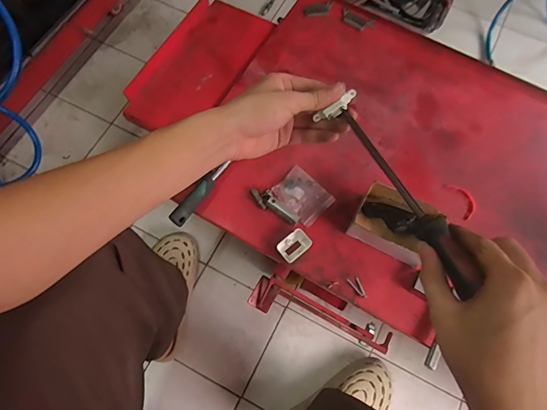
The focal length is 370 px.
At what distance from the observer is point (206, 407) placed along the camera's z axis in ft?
2.444

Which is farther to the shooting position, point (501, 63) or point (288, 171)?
point (501, 63)

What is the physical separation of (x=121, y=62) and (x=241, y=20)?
0.373 meters

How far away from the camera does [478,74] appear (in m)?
0.780

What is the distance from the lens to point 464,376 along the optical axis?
0.844 ft

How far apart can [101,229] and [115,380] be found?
159 mm

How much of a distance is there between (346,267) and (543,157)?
444mm

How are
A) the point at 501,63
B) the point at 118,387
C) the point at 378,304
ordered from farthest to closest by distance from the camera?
the point at 501,63, the point at 378,304, the point at 118,387

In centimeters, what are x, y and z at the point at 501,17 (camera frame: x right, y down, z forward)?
(62.5, -51.3, 102.1)

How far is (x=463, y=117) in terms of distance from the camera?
2.452 ft

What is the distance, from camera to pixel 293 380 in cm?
76.1

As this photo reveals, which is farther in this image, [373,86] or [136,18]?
[136,18]

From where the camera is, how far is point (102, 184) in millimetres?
290

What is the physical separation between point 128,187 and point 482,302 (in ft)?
0.916

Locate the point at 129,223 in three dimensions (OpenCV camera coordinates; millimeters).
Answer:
(-124, 16, 322)

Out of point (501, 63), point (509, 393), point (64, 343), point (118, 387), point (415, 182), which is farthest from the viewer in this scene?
point (501, 63)

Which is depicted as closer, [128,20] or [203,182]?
[203,182]

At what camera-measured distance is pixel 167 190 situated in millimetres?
335

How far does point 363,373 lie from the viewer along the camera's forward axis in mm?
720

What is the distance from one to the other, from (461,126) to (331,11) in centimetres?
38.1

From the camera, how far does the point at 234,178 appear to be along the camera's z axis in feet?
2.324

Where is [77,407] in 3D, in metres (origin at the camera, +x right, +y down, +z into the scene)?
(-0.167, 0.173, 0.318)

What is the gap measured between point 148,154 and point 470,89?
27.99 inches
